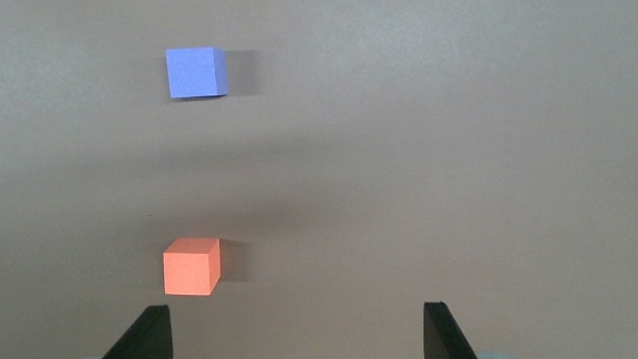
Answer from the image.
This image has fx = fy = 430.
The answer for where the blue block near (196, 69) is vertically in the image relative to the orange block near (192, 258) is up.
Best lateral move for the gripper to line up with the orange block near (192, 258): left.
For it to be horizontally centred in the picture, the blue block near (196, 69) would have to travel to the right.
